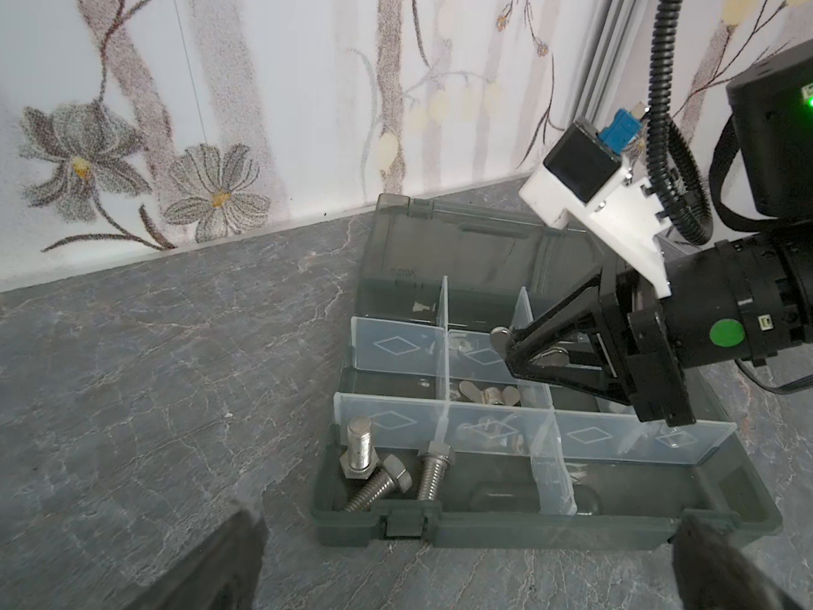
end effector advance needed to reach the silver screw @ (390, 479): 11.8 cm.
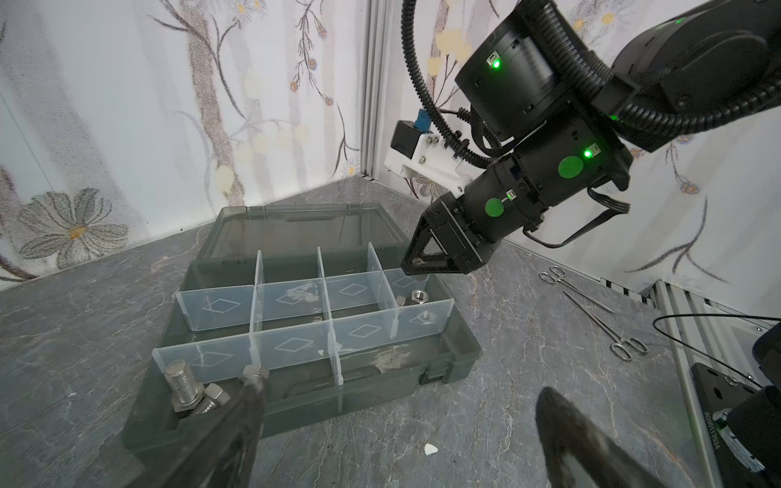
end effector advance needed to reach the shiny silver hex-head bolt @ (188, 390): 8.5 cm.
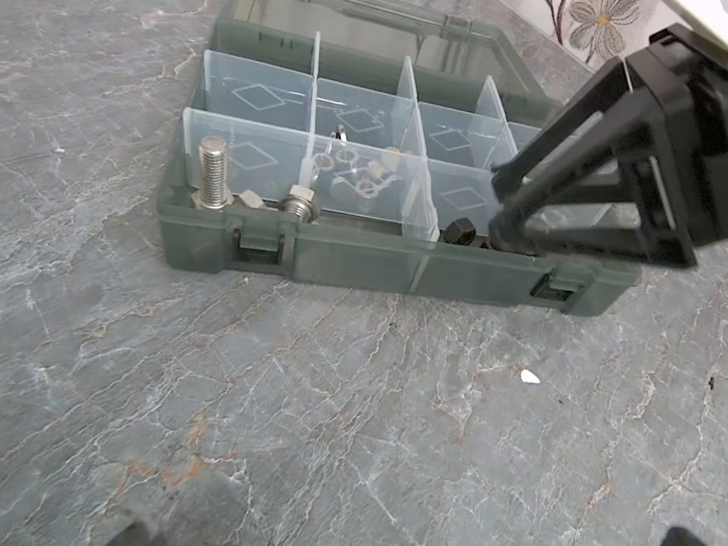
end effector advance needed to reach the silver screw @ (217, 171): 20.9 cm.
